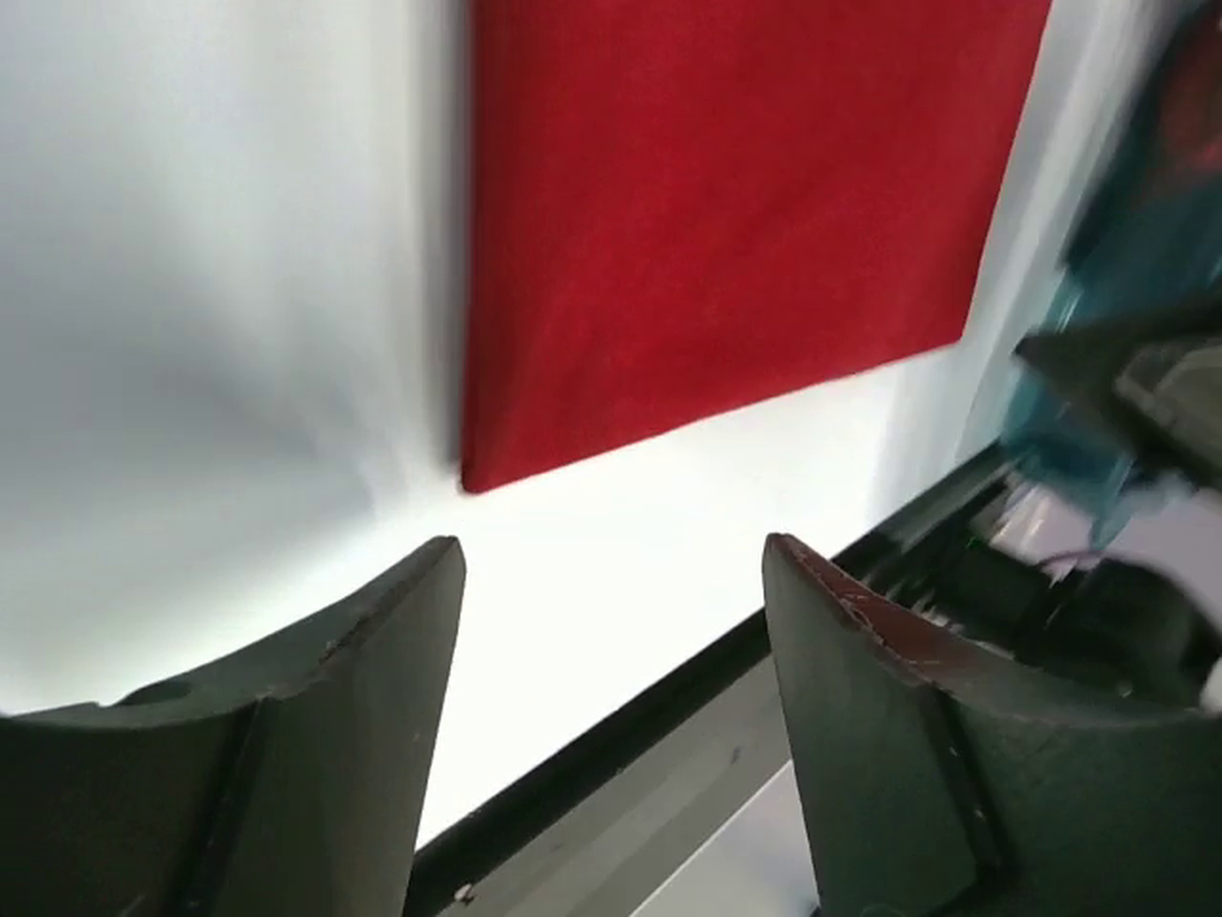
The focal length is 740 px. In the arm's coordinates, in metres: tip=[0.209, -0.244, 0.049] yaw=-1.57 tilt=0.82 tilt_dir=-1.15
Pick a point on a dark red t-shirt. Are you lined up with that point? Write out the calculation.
Dark red t-shirt: pixel (726, 213)
Going straight down, the gripper lands at: (508, 483)
Offset right in the picture ≈ 0.068 m
Offset up in the picture ≈ 0.048 m
Picture right, in the arm's axes = (cos(yaw), sin(yaw)) = (cos(-1.57), sin(-1.57)) = (0.001, -1.000)
Picture up, in the arm's axes = (-sin(yaw), cos(yaw)) = (1.000, 0.001)
Move = offset right * picture right + offset up * picture up = 0.068 * (0.001, -1.000) + 0.048 * (1.000, 0.001) = (0.048, -0.068) m
New position = tip + move = (0.209, -0.244) + (0.048, -0.068) = (0.257, -0.312) m
Length of the move = sqrt(0.048^2 + (-0.068)^2) = 0.083 m
Lined up (within 0.02 m)? 0.083 >= 0.02, so no
